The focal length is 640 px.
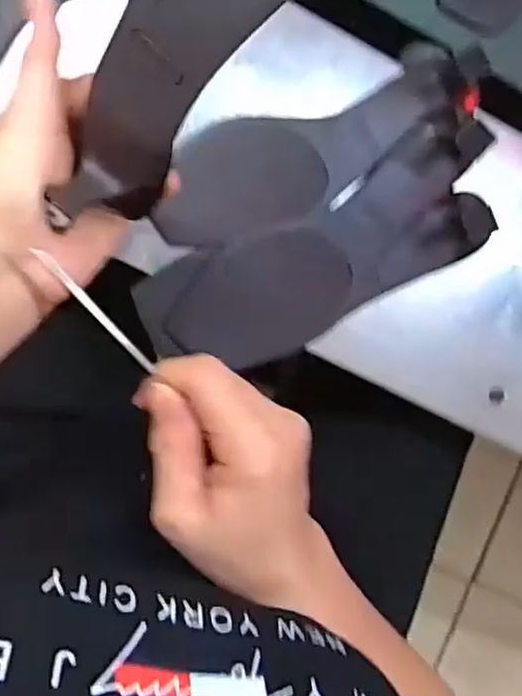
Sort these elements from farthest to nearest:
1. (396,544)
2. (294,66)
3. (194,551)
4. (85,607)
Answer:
(396,544)
(294,66)
(194,551)
(85,607)

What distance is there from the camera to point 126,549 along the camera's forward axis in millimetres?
292

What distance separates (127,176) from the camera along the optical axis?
271 millimetres

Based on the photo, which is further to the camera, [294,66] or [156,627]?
[294,66]

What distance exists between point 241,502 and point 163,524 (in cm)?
3.8

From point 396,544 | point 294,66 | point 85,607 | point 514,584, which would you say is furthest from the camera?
point 514,584

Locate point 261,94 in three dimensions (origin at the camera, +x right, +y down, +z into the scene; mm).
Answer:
(2, -168, 405)

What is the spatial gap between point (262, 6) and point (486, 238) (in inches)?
10.44

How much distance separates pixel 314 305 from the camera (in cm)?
41.4

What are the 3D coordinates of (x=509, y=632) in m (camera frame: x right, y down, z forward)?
(0.505, 0.562, 1.364)

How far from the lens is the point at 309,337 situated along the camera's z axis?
416 millimetres

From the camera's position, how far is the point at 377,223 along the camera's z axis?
41.1cm

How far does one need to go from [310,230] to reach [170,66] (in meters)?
0.19

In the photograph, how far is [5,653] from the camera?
220 millimetres

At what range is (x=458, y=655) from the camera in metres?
1.37

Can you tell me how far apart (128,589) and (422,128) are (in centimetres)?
31.4

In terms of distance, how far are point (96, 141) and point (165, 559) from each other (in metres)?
0.18

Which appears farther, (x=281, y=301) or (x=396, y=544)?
(x=396, y=544)

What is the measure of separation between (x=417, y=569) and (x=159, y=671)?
1.097 ft

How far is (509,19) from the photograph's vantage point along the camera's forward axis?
0.45 m

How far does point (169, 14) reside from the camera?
226 millimetres

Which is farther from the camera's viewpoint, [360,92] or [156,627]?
[360,92]

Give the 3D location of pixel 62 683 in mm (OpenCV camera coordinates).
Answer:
(-63, 105, 221)
